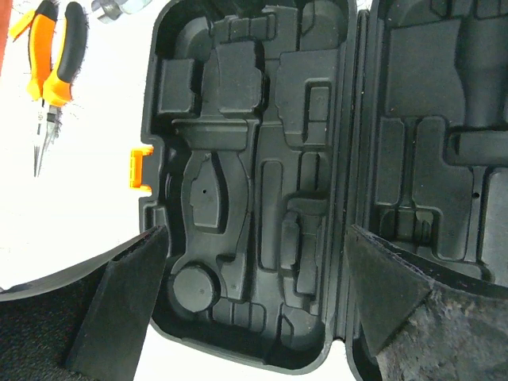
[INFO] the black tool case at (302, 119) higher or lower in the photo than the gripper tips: higher
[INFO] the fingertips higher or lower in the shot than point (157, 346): higher
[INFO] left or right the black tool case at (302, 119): right
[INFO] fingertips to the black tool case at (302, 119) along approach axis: 82 mm
